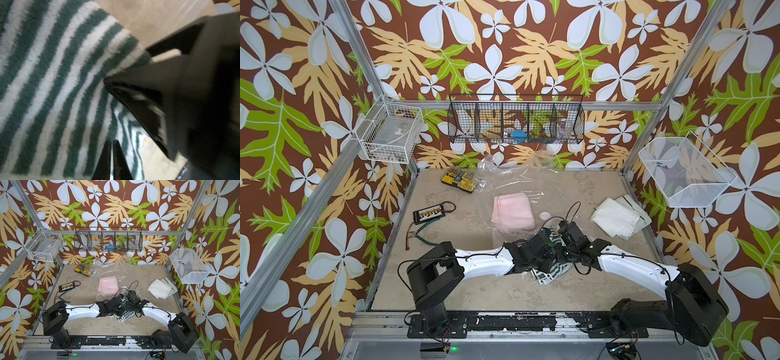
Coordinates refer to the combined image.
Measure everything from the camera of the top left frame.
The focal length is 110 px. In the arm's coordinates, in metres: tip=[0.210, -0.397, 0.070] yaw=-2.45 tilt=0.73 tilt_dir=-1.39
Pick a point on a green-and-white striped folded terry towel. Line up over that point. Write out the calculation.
Green-and-white striped folded terry towel: at (38, 76)
Where the gripper would land: (104, 138)
Offset right in the image ≈ -0.061 m
Offset up in the image ≈ 0.055 m
Image right, in the arm's axes = (cos(yaw), sin(yaw)) = (cos(-2.45), sin(-2.45)) = (-0.770, -0.638)
Image up, in the arm's axes = (-sin(yaw), cos(yaw)) = (0.638, -0.770)
Move = offset right × image right + offset up × image up = -0.061 × (-0.770, -0.638) + 0.055 × (0.638, -0.770) = (0.082, -0.003) m
New position = tip + move = (0.210, -0.397) + (0.082, -0.003) = (0.292, -0.400) m
Distance to move = √(0.082² + (-0.003)²) = 0.082 m
Lined up already (within 0.02 m)? 0.082 ≥ 0.02, so no
